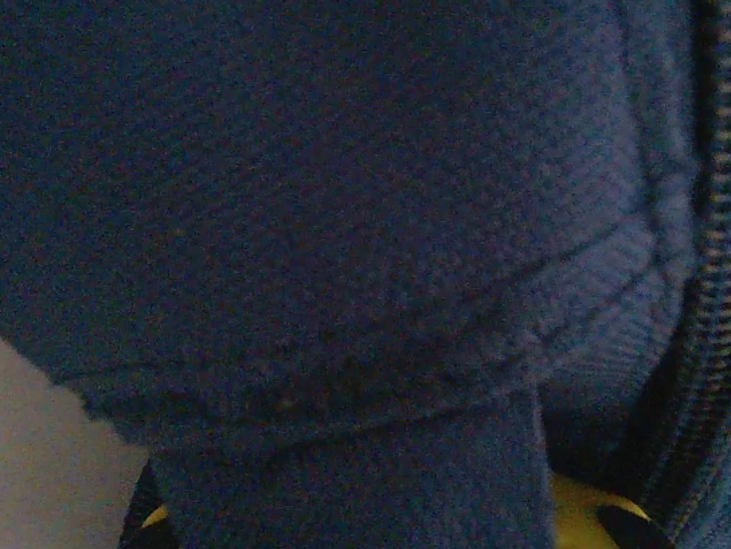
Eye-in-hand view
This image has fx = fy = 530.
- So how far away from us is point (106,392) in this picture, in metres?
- Around 0.065m.
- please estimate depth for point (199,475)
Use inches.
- That's 2.4in.
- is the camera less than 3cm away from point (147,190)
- No.
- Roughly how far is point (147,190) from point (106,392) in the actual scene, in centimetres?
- Somewhere around 2.5cm.
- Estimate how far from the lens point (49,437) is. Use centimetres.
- About 8.8cm.
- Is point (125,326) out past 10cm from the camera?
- No.
